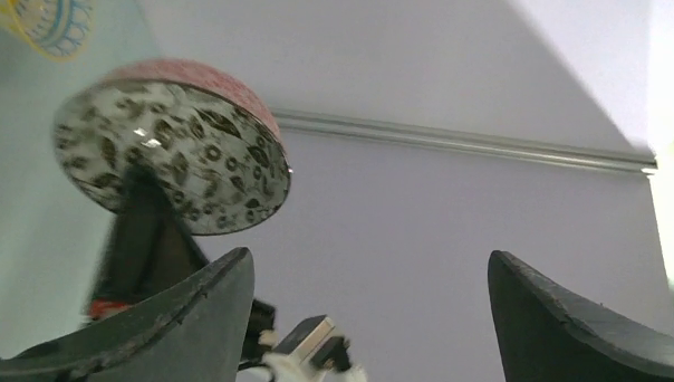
Q: Roughly how far is the spot at pixel (128, 343) from the spot at pixel (434, 324) in the actual scene? Answer in a sentence.
A: Taking depth into account, the spot at pixel (128, 343) and the spot at pixel (434, 324) are 28.8 inches apart.
Q: distance camera the spot at pixel (128, 343)
Answer in a sentence.
A: The spot at pixel (128, 343) is at a depth of 3.2 inches.
Q: Determine whether the spot at pixel (434, 324) or the spot at pixel (568, 141) is closer to the camera. Answer in a sentence.
A: When the spot at pixel (434, 324) and the spot at pixel (568, 141) are compared by distance to the camera, the closer is the spot at pixel (434, 324).
Q: how far away is the spot at pixel (202, 31) from the camera in this shot
Answer in a sentence.
A: The distance from the camera to the spot at pixel (202, 31) is 30.1 inches.
Q: If I'm looking through this camera, how far away is the spot at pixel (474, 255)? Answer in a sentence.
A: The camera is separated from the spot at pixel (474, 255) by 32.1 inches.
Q: What distance separates the spot at pixel (94, 257) from the camera? Answer in a sentence.
A: From the viewpoint of this photo, the spot at pixel (94, 257) is 27.6 inches away.
Q: Taking 50 inches as the threshold, is the spot at pixel (384, 351) beyond it from the camera?
A: No.
